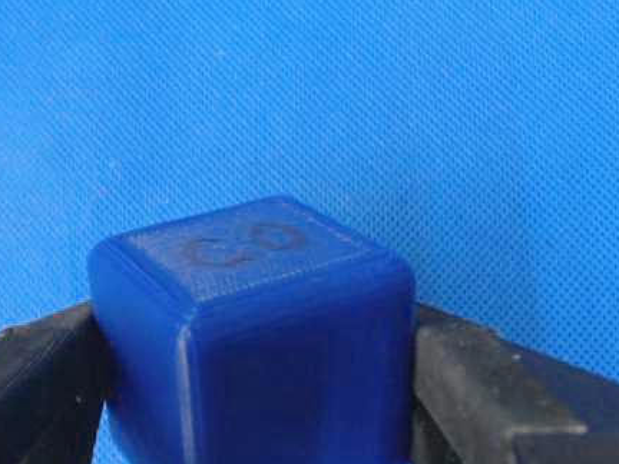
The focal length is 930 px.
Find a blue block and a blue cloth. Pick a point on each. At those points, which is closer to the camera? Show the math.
Blue block: pixel (252, 365), depth ≈ 11.8 cm
Blue cloth: pixel (444, 100), depth ≈ 19.7 cm
Depths: 11.8 < 19.7
Closer: blue block
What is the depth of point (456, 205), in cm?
19.2
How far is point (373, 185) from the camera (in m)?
0.20
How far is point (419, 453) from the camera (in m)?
0.14
